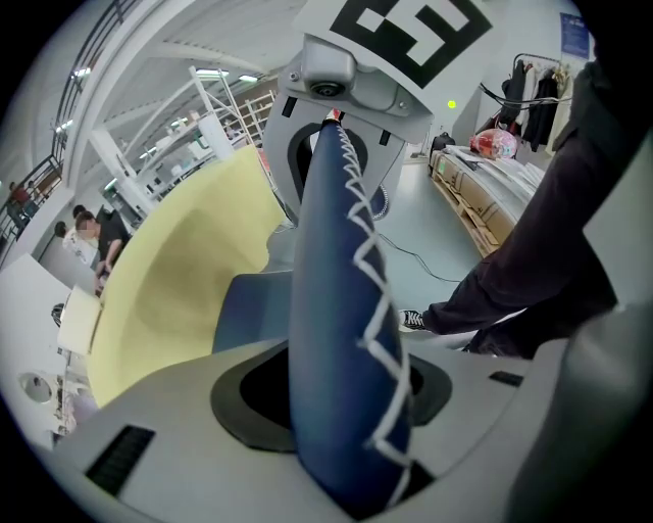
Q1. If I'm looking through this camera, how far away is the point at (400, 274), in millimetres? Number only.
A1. 941

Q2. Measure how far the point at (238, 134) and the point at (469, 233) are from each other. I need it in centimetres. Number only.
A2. 283.5

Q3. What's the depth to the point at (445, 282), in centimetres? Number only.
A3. 85.2

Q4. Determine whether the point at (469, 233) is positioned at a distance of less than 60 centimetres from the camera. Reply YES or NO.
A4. NO

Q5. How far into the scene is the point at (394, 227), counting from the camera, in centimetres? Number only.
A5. 114.8

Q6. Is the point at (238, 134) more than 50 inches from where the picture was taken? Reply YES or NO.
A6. YES

